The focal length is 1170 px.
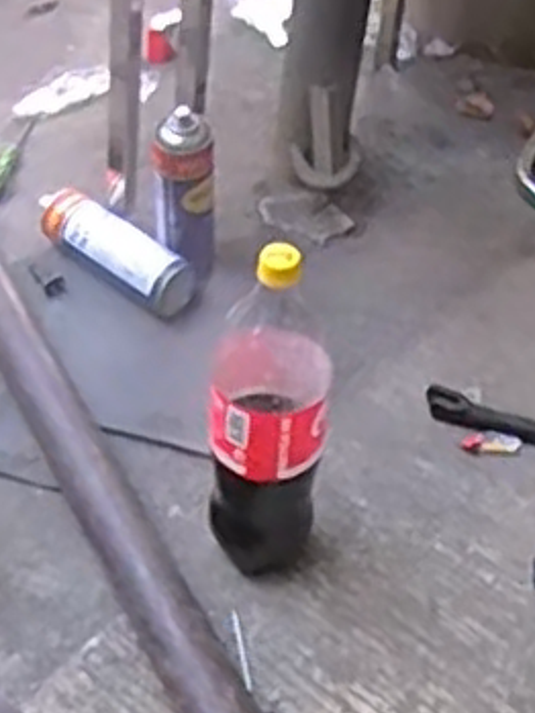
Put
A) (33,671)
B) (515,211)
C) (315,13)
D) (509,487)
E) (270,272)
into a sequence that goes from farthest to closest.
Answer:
1. (515,211)
2. (315,13)
3. (509,487)
4. (33,671)
5. (270,272)

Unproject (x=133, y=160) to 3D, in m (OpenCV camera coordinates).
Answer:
(-0.156, -0.228, 1.348)

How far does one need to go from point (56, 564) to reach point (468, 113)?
892mm

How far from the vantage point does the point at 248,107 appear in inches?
63.01

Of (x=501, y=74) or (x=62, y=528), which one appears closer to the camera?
(x=62, y=528)

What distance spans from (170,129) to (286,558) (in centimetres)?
45.5

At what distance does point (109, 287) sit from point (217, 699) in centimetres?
52.8

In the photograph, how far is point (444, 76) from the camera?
65.69 inches

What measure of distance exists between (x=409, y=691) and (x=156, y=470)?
12.22 inches

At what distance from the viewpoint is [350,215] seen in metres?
1.402

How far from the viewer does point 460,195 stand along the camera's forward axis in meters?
1.472

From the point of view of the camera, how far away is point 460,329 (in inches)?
50.47

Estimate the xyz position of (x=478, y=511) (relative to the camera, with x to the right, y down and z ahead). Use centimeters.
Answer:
(19.7, 14.6, 112.4)

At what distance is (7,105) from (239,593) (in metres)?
0.850

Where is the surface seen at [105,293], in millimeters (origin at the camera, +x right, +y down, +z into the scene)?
(-183, -71, 1304)

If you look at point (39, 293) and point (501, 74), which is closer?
point (39, 293)

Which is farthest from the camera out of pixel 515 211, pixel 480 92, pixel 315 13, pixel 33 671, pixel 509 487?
pixel 480 92

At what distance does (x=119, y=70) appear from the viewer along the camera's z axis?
1.304 m

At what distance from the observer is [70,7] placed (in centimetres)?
178.7

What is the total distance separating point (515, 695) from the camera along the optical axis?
0.981m

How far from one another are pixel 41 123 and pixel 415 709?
93.4cm

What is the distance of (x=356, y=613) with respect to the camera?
103.4 cm

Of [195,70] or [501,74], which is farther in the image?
[501,74]
